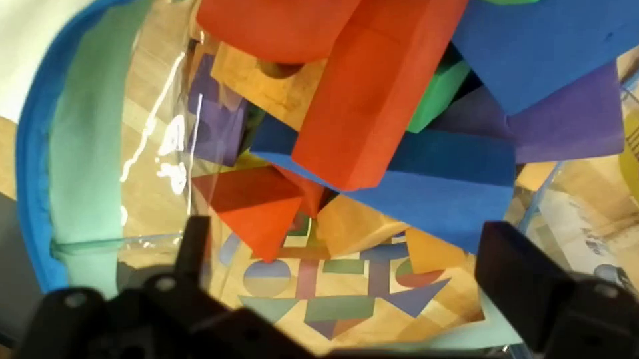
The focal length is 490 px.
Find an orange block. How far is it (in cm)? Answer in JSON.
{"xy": [390, 47], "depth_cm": 20.9}
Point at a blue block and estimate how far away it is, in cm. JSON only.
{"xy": [532, 45], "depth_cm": 22.7}
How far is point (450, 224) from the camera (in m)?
0.282
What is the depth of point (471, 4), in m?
0.231
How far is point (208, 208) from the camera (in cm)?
30.9
